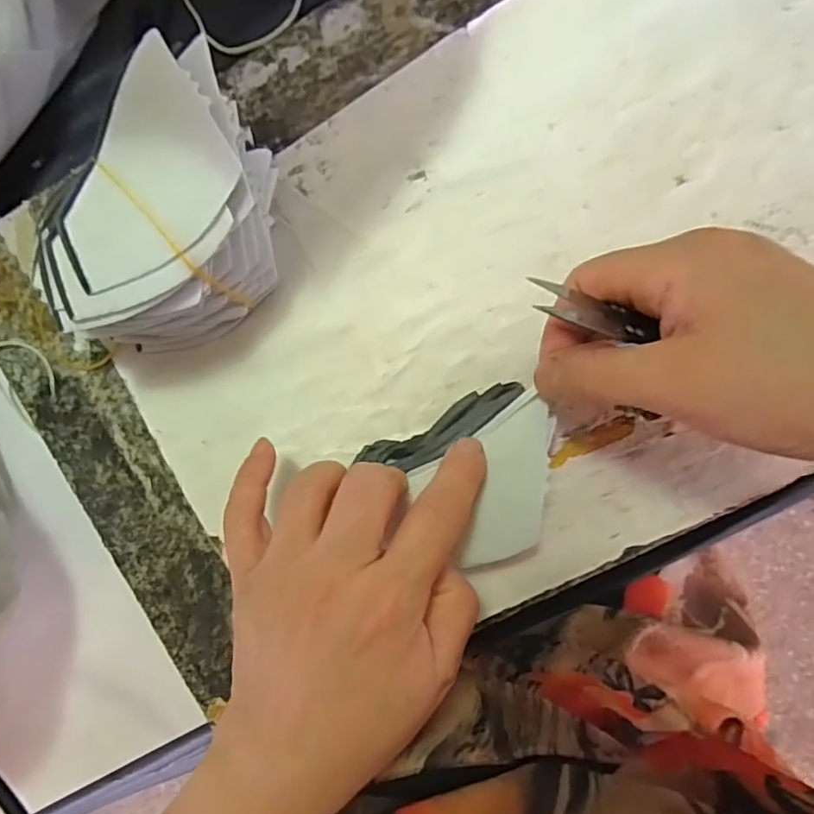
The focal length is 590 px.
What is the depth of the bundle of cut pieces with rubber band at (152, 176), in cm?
25.1
